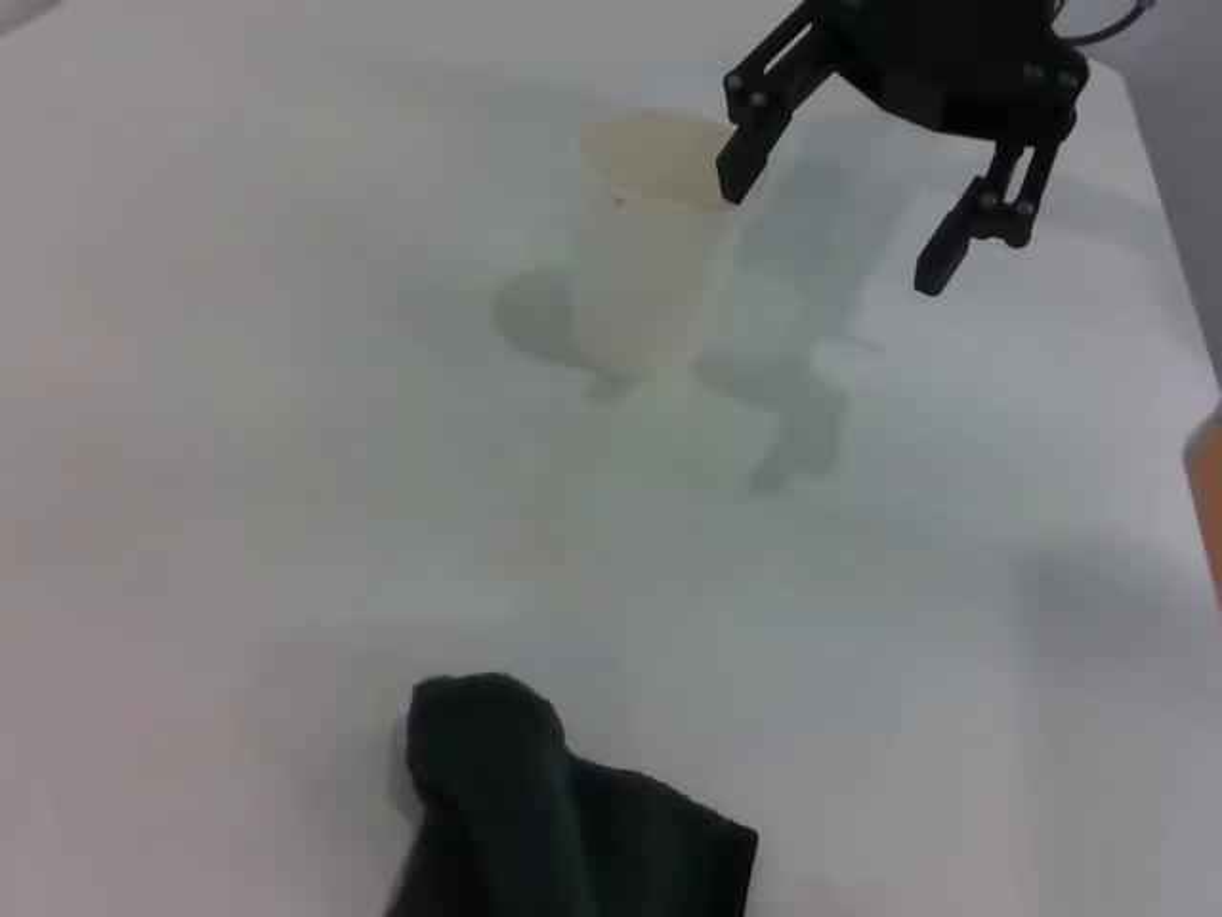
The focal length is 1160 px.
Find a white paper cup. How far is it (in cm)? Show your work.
Position in the image: (659, 234)
Edges: (654, 379), (661, 112)
Size in pixels = √((661 − 654)² + (379 − 112)²) = 267 px
Actual size ≈ 9.7 cm
Distance = focal length × actual size / size in pixels = 1160 × 9.7 / 267 = 42.1 cm
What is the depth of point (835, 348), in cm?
48.2
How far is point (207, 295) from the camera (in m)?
0.44
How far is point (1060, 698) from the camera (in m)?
0.36
